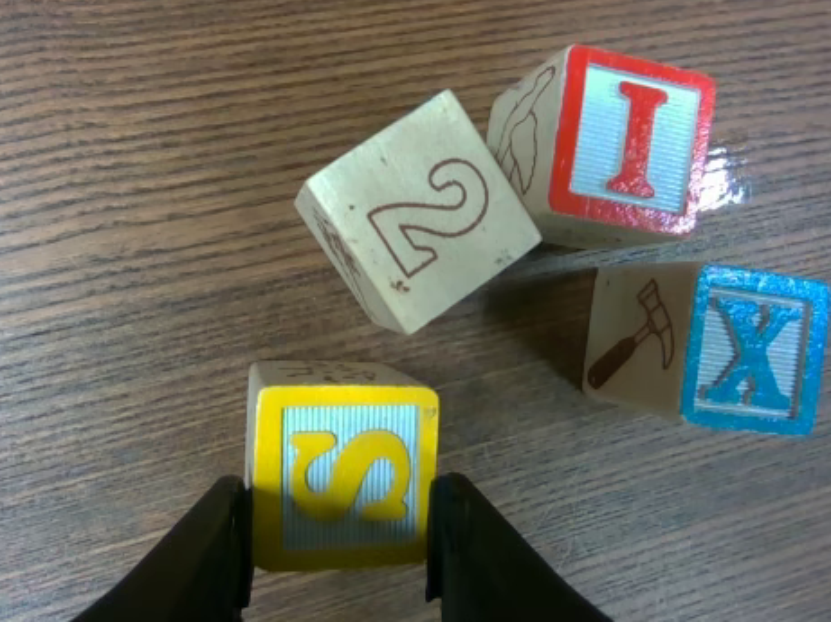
Q1. How much should the hand move up or down, in its own frame, to line up with the blue-faced cube at <707, 332>? I need it in cm.
A1. 2.1 cm up

Q2. For the next grasp on the blue-faced cube at <707, 332>, shift left or shift right?
A2. right

Q3. Determine if the end effector, advanced 3.4 cm along its pointing direction, would still be short of the blue-faced cube at <707, 332>.
A3. no

